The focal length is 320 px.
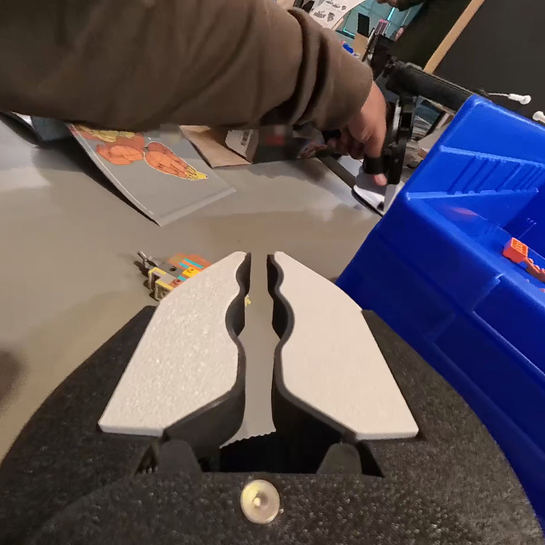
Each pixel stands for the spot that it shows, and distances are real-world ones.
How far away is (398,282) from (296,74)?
0.270 m

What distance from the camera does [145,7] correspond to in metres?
0.230

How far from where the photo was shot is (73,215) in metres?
0.255

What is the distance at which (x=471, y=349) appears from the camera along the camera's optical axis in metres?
0.164

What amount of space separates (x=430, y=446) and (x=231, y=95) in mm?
341

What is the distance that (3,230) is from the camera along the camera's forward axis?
22.0 cm

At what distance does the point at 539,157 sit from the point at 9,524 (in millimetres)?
380

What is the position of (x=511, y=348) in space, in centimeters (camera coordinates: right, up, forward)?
(10.8, -3.4, 15.1)

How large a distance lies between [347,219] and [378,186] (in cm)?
7.1

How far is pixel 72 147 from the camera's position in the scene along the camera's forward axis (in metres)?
0.324

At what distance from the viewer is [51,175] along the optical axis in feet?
0.918

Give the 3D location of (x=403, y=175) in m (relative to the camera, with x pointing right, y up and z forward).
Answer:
(0.276, 0.207, 0.700)

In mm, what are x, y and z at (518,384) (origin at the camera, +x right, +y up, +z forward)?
(112, -51, 151)

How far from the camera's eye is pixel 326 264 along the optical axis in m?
0.341

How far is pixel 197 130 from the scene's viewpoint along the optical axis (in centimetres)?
46.4

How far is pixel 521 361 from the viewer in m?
0.149
